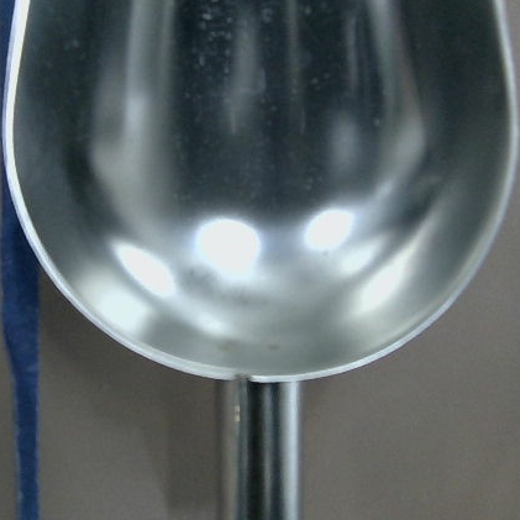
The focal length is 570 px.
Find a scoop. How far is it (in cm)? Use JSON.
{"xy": [260, 168], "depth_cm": 13.7}
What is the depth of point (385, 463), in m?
0.18
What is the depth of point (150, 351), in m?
0.12
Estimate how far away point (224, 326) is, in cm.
12.8
